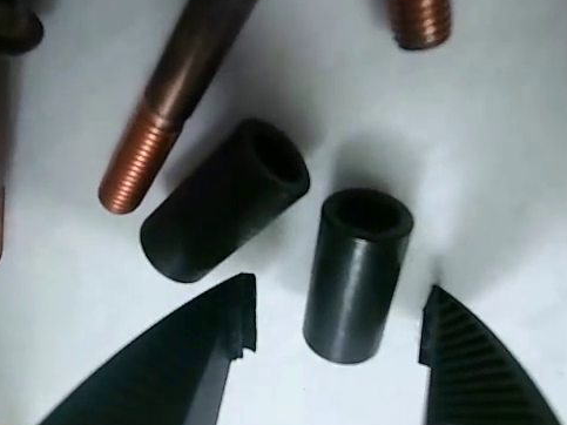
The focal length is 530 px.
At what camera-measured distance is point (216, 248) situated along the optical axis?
0.343 ft

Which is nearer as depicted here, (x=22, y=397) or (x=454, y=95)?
(x=454, y=95)

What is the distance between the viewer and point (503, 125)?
0.313 feet

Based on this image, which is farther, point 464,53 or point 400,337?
point 400,337

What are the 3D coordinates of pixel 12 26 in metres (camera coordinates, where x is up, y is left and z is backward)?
(0.031, 0.046, -0.090)

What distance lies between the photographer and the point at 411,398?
0.453 ft

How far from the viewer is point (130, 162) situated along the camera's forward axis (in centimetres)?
10.5

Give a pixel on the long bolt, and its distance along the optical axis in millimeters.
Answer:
[201, 60], 90 millimeters

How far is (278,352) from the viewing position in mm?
137

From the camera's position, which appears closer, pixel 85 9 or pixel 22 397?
pixel 85 9

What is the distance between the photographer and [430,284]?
0.12 meters

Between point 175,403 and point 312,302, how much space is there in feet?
0.12

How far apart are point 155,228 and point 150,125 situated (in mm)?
21

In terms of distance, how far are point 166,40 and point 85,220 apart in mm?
49

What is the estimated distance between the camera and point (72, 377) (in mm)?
159

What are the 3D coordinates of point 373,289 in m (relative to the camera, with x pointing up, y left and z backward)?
(-0.015, -0.018, -0.103)

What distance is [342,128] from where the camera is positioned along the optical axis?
0.10 metres
